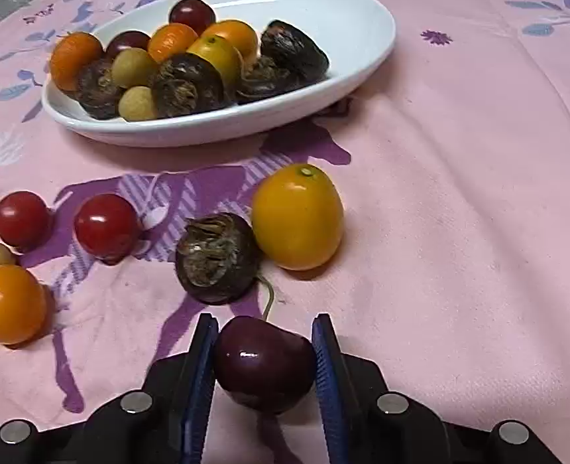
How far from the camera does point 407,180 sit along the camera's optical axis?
182 millimetres

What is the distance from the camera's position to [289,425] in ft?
0.406

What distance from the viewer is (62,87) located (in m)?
0.249

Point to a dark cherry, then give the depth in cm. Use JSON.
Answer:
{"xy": [263, 368], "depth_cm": 10.3}

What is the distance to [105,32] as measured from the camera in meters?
0.310

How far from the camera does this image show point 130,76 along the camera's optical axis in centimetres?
21.9

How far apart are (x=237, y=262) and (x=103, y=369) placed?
0.069 m

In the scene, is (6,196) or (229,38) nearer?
(6,196)

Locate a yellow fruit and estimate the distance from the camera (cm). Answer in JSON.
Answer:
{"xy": [297, 216], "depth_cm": 14.2}

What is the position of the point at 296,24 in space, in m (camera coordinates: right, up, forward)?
(0.011, 0.175, 0.316)

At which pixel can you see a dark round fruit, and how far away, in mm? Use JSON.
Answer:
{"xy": [217, 258], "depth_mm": 152}

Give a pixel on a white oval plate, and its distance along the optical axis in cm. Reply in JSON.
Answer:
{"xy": [363, 36], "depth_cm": 26.7}

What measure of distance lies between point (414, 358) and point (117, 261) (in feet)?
0.437

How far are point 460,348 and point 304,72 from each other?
16.5cm

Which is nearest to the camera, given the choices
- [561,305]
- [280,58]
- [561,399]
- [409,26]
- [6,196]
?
[561,399]

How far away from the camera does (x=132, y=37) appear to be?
0.252 meters

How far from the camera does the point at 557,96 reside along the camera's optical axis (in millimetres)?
218

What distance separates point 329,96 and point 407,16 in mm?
194

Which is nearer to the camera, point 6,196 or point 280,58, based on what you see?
point 6,196

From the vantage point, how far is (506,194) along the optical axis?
0.172 meters

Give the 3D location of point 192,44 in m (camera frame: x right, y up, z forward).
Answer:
(-0.053, 0.110, 0.218)
